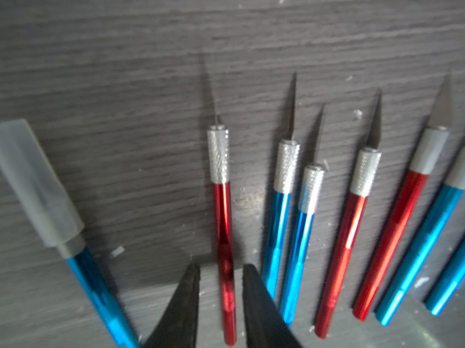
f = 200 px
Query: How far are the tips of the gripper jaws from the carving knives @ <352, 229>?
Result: Distance from the claw tips to the carving knives @ <352, 229> is estimated at 7.0 cm.
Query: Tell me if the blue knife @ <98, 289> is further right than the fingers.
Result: No
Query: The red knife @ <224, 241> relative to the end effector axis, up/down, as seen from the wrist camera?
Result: The up/down offset of the red knife @ <224, 241> from the tool axis, in the end effector's frame, is 2.3 cm up.
